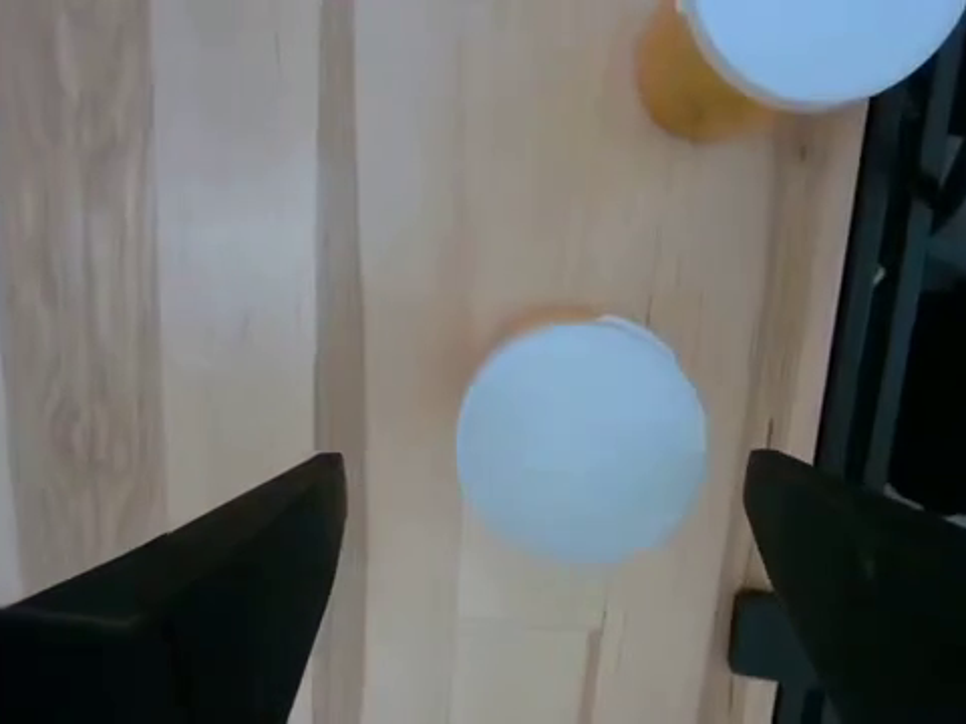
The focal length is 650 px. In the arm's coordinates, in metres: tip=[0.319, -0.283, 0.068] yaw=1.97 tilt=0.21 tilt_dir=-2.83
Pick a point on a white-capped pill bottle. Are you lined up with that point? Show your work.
White-capped pill bottle: pixel (580, 437)
Going straight down, the gripper lands at: (552, 477)
Offset right in the picture ≈ 0.005 m
Offset up in the picture ≈ 0.008 m
Picture right, in the arm's axes = (cos(yaw), sin(yaw)) = (cos(1.97), sin(1.97)) = (-0.389, 0.921)
Picture up, in the arm's axes = (-sin(yaw), cos(yaw)) = (-0.921, -0.389)
Move = offset right · picture right + offset up · picture up = 0.005 · (-0.389, 0.921) + 0.008 · (-0.921, -0.389) = (-0.009, 0.001) m
Target = tip + move = (0.319, -0.283) + (-0.009, 0.001) = (0.310, -0.282) m
Length of the move = √((-0.009)² + 0.001²) = 0.009 m
Lined up (within 0.02 m)? 0.009 < 0.02, so yes
